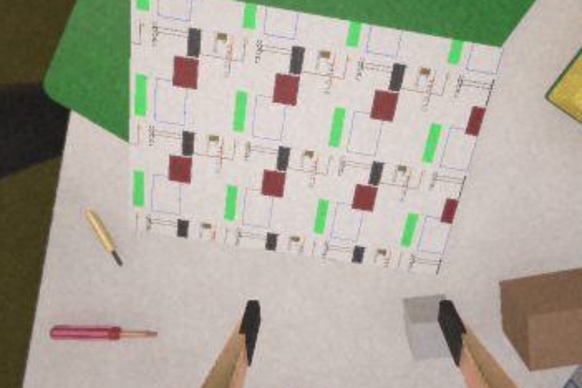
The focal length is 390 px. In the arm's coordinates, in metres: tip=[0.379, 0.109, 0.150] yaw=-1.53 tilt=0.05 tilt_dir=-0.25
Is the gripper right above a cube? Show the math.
Cube: pixel (425, 327)
Going straight down, the gripper lands at: (332, 177)
Gap right in the picture ≈ 0.081 m
Gap up in the picture ≈ -0.130 m
Picture right, in the arm's axes = (cos(yaw), sin(yaw)) = (cos(-1.53), sin(-1.53)) = (0.041, -0.999)
Picture up, in the arm's axes = (-sin(yaw), cos(yaw)) = (0.999, 0.041)
Move = gap right × picture right + gap up × picture up = 0.081 × (0.041, -0.999) + (-0.130) × (0.999, 0.041) = (-0.127, -0.086) m
New position = tip + move = (0.379, 0.109) + (-0.127, -0.086) = (0.252, 0.023) m
Distance to move = √((-0.127)² + (-0.086)²) = 0.153 m
Lined up (within 0.02 m)? 0.153 ≥ 0.02, so no
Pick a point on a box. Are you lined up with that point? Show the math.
Box: pixel (561, 319)
Going straight down, the gripper lands at: (332, 177)
Gap right in the picture ≈ 0.191 m
Gap up in the picture ≈ -0.112 m
Picture right, in the arm's axes = (cos(yaw), sin(yaw)) = (cos(-1.53), sin(-1.53)) = (0.041, -0.999)
Picture up, in the arm's axes = (-sin(yaw), cos(yaw)) = (0.999, 0.041)
Move = gap right × picture right + gap up × picture up = 0.191 × (0.041, -0.999) + (-0.112) × (0.999, 0.041) = (-0.104, -0.195) m
New position = tip + move = (0.379, 0.109) + (-0.104, -0.195) = (0.275, -0.086) m
Distance to move = √((-0.104)² + (-0.195)²) = 0.221 m
Lined up (within 0.02 m)? 0.221 ≥ 0.02, so no
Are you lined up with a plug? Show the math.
Plug: pixel (103, 234)
Going straight down, the gripper lands at: (332, 177)
Gap right in the picture ≈ -0.212 m
Gap up in the picture ≈ -0.050 m
Picture right, in the arm's axes = (cos(yaw), sin(yaw)) = (cos(-1.53), sin(-1.53)) = (0.041, -0.999)
Picture up, in the arm's axes = (-sin(yaw), cos(yaw)) = (0.999, 0.041)
Move = gap right × picture right + gap up × picture up = -0.212 × (0.041, -0.999) + (-0.050) × (0.999, 0.041) = (-0.059, 0.210) m
New position = tip + move = (0.379, 0.109) + (-0.059, 0.210) = (0.320, 0.319) m
Distance to move = √((-0.059)² + 0.210²) = 0.218 m
Lined up (within 0.02 m)? 0.218 ≥ 0.02, so no
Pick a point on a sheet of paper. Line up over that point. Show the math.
Sheet of paper: pixel (299, 130)
Going straight down, the gripper lands at: (332, 177)
Gap right in the picture ≈ -0.029 m
Gap up in the picture ≈ 0.043 m
Picture right, in the arm's axes = (cos(yaw), sin(yaw)) = (cos(-1.53), sin(-1.53)) = (0.041, -0.999)
Picture up, in the arm's axes = (-sin(yaw), cos(yaw)) = (0.999, 0.041)
Move = gap right × picture right + gap up × picture up = -0.029 × (0.041, -0.999) + 0.043 × (0.999, 0.041) = (0.042, 0.031) m
New position = tip + move = (0.379, 0.109) + (0.042, 0.031) = (0.421, 0.140) m
Distance to move = √(0.042² + 0.031²) = 0.052 m
Lined up to begin with (within 0.02 m)? 0.052 ≥ 0.02, so no
